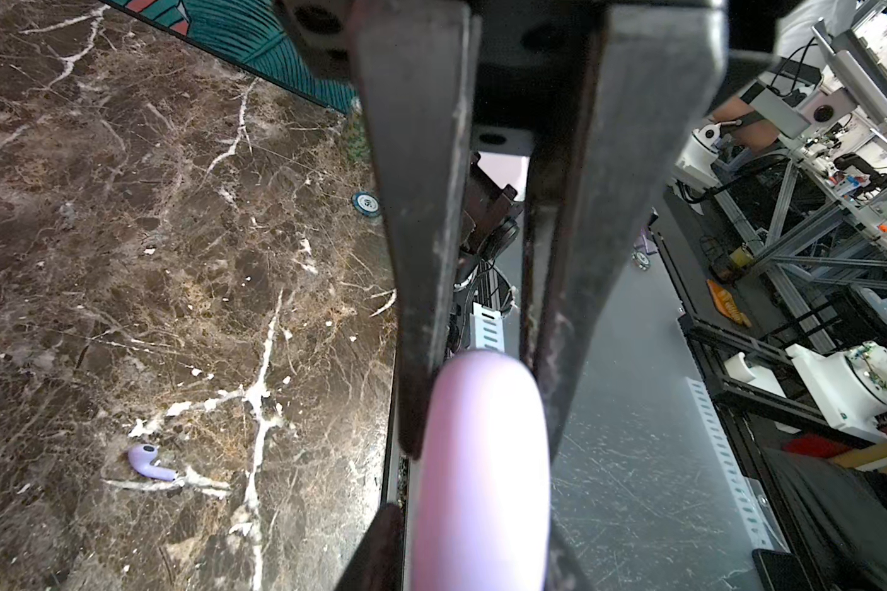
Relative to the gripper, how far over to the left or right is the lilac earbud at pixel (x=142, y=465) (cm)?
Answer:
Something like 20.1 cm to the left.
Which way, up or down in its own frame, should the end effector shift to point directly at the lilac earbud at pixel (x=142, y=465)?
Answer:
It's down.
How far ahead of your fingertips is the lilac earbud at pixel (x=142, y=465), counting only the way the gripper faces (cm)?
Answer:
Approximately 13.7 cm.
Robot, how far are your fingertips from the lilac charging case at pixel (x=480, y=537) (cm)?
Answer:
Distance is 3.9 cm.
